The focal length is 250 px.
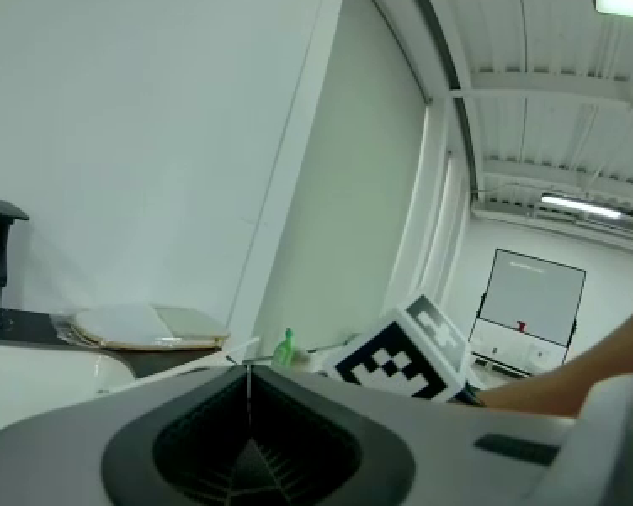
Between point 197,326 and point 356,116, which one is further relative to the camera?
point 356,116

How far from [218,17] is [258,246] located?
0.564 m

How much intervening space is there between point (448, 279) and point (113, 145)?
4.140 metres

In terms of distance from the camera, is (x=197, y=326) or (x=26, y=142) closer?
(x=26, y=142)

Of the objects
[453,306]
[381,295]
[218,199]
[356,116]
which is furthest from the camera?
[453,306]

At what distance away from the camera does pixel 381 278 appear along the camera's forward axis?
6.299 ft

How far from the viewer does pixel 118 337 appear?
0.310 metres

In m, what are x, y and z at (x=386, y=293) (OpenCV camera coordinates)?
(0.570, 0.326, 2.098)

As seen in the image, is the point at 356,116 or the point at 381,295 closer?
the point at 356,116

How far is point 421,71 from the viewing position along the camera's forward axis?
1819 mm

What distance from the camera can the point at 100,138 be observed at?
298 millimetres

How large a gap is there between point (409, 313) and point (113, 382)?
416mm

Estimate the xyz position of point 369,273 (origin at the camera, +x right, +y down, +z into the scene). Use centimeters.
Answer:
(34.9, 13.2, 170.6)

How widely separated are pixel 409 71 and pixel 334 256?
166.1 centimetres

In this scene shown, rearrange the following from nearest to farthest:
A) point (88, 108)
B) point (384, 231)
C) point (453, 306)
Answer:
point (88, 108) < point (384, 231) < point (453, 306)

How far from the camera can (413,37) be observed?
4.953 ft

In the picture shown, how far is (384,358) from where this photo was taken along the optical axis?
0.579 ft

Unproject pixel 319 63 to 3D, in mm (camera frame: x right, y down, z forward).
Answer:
(35, -588, 687)

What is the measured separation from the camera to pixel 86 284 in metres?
0.328

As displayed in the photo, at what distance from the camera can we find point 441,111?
2.126 metres

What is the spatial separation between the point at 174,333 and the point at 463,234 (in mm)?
4761

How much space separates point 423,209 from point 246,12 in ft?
6.407

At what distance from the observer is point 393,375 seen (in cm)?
17.2
